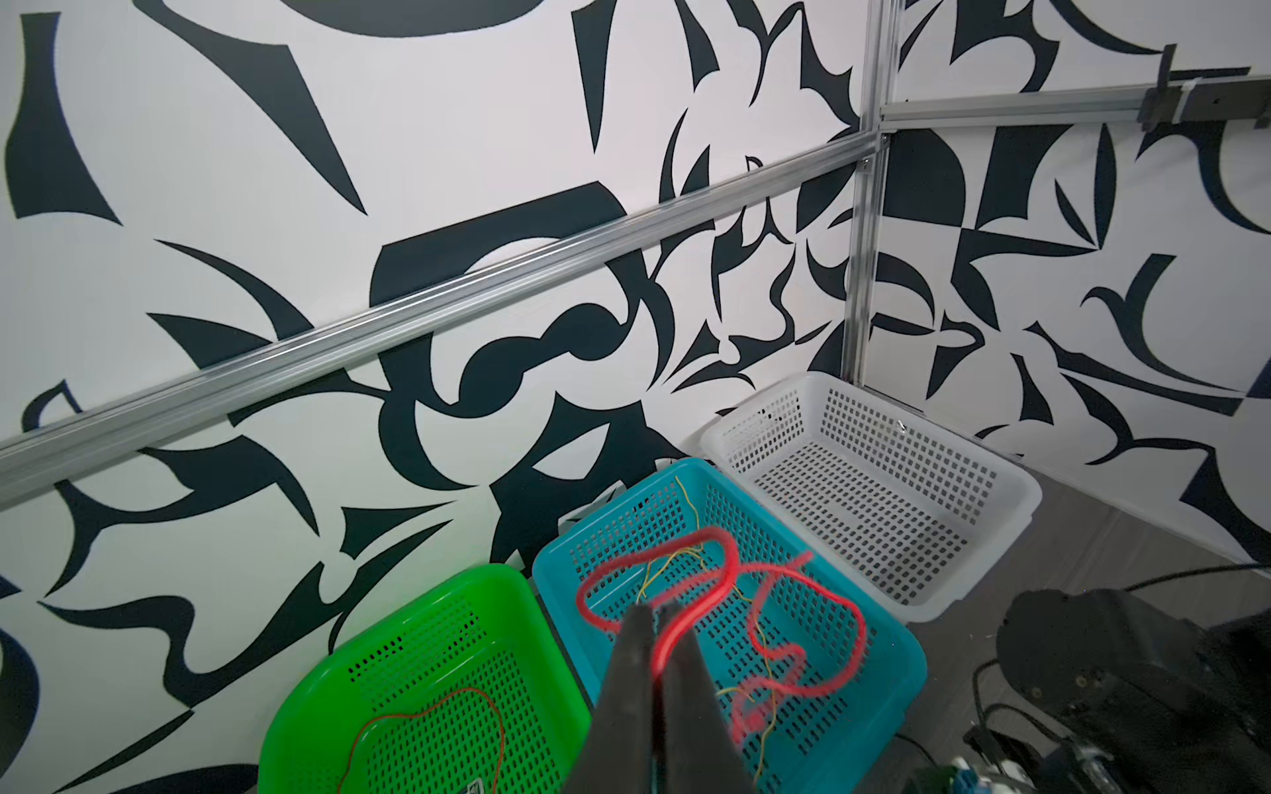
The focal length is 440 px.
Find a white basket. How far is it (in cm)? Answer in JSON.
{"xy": [902, 500], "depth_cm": 64.7}
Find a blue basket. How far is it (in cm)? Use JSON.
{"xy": [818, 729], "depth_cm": 44.2}
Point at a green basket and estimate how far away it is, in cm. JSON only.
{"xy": [470, 635], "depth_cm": 54.8}
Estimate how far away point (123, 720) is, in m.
0.411
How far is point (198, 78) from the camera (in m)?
0.305
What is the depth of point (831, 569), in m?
0.469
